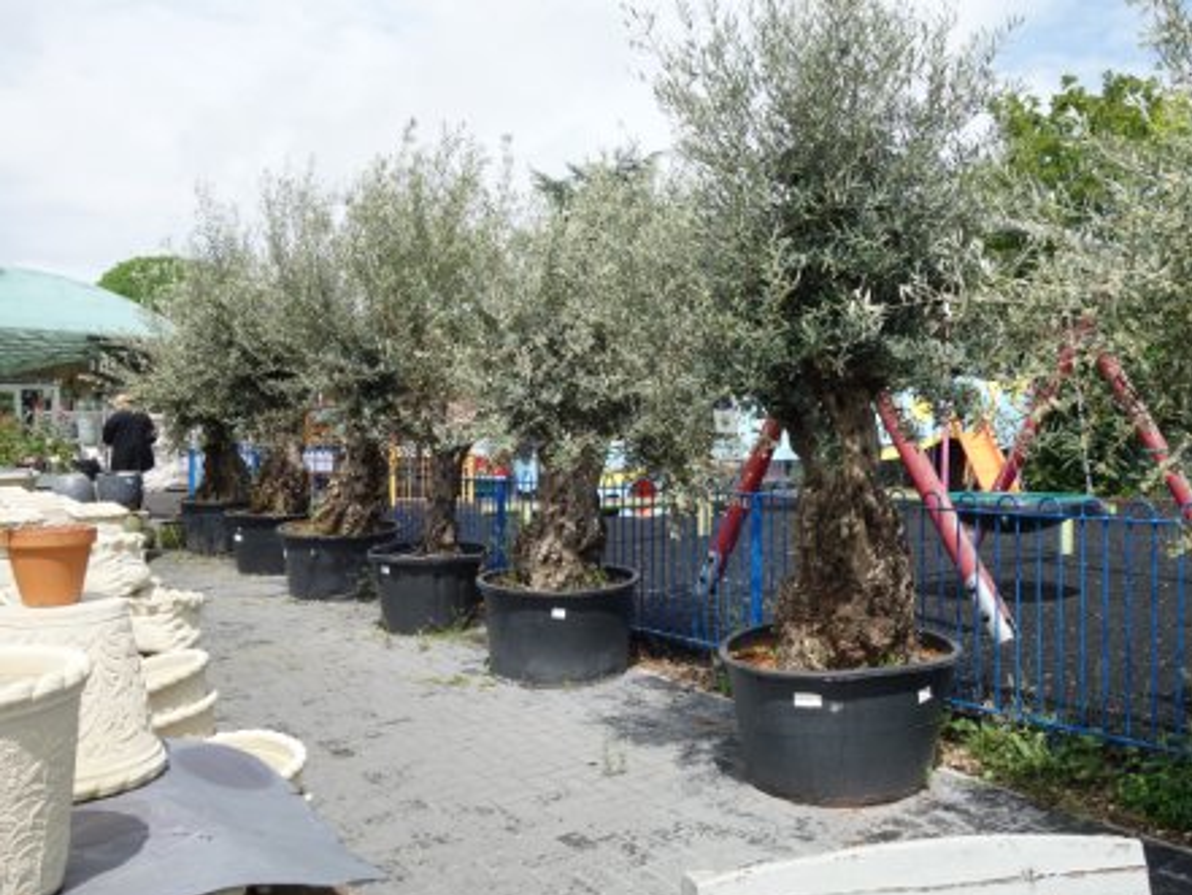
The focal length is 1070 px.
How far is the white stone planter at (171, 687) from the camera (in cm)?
329.2
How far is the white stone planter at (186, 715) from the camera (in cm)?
329.0
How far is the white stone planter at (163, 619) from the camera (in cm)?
374.8
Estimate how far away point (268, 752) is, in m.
3.184
